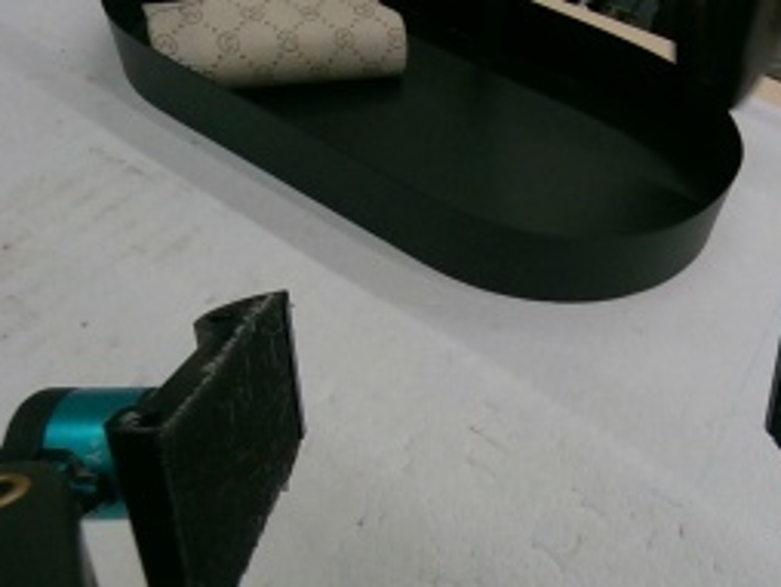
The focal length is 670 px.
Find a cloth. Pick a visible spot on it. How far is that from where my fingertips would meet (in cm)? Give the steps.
Where the fingertips would meet: at (534, 407), depth ≈ 11.2 cm
Cloth: at (284, 38), depth ≈ 28.3 cm
Forward = object depth - fingertip depth = 28.3 - 11.2 = 17.1 cm
Right of the fingertips ≈ -9.3 cm
Down from the fingertips ≈ -14.7 cm
Distance = sqrt(forward^2 + right^2 + down^2) = sqrt(17.1^2 + (-9.3)^2 + (-14.7)^2) = 24.4 cm
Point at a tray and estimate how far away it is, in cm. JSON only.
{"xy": [508, 232], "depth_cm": 21.6}
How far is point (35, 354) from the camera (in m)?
0.197
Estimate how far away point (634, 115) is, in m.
0.310
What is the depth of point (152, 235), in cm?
23.5
